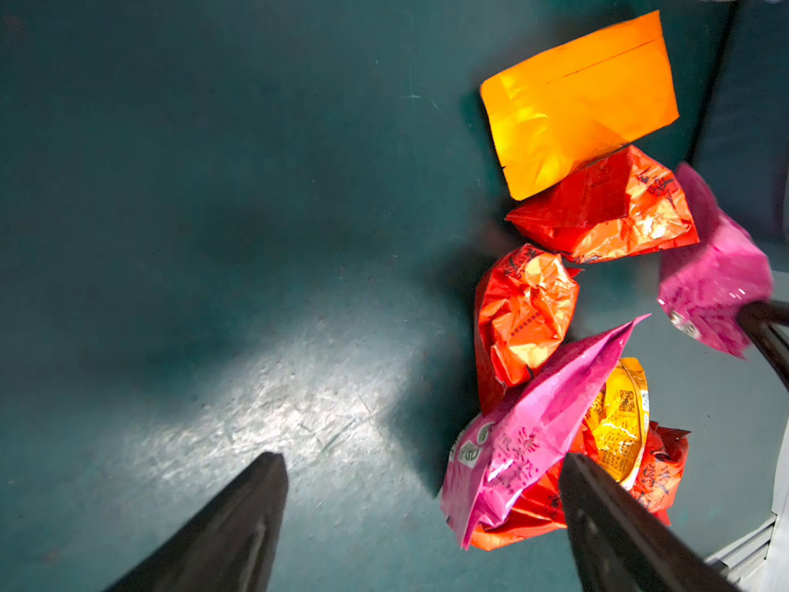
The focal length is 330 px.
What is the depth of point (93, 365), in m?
0.106
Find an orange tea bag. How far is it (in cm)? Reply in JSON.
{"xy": [585, 97], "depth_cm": 16.3}
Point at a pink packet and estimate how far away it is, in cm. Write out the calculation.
Pixel: (513, 442)
Edges: (446, 516), (617, 327)
Size in pixels = sqrt((617 - 446)**2 + (516 - 327)**2) = 255 px
Real size ~ 12.0 cm
Distance from the camera = focal length * real size / size in pixels = 330 * 12.0 / 255 = 15.5 cm
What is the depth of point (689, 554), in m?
0.064
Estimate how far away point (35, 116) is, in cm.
9.2
